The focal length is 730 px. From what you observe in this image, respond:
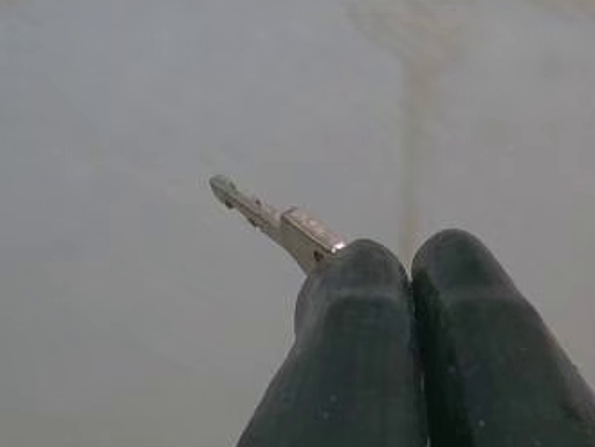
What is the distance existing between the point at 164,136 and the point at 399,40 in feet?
0.446

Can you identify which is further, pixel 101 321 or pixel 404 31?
pixel 101 321

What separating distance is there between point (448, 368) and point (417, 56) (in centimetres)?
28.2

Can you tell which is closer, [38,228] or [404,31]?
[404,31]

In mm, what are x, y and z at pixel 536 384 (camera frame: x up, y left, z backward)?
(-14, -21, -63)

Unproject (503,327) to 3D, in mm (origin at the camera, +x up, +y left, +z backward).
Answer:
(-10, -20, -69)

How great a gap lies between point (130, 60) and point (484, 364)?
13.28 inches

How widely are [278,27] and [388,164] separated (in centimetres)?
8.5

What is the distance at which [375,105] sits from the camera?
0.350 metres

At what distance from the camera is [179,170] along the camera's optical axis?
0.400 metres

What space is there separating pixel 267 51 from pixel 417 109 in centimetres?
7.6

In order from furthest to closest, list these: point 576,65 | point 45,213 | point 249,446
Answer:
point 45,213
point 576,65
point 249,446

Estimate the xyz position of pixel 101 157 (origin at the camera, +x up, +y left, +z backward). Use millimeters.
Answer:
(36, 107, -411)

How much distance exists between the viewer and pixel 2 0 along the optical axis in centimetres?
37.6

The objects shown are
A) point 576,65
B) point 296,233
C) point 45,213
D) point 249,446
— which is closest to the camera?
point 249,446

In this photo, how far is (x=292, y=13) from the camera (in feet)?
1.106

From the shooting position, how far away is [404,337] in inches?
2.86

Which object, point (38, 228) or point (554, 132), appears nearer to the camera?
point (554, 132)

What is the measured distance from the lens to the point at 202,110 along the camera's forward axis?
1.239 feet

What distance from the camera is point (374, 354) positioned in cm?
6.8

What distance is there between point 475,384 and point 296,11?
0.294m

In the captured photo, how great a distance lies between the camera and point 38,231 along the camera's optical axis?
17.83 inches

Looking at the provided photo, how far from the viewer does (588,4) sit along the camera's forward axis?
301 millimetres
